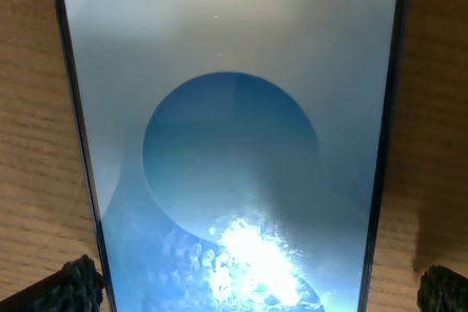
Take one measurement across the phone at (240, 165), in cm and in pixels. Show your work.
Real span: about 7.7 cm
Opposite edges: (84, 165), (384, 165)
Apparent span = 384 - 84 = 300 px
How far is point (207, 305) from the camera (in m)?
0.10
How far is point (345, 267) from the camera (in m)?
0.10
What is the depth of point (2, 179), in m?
0.10
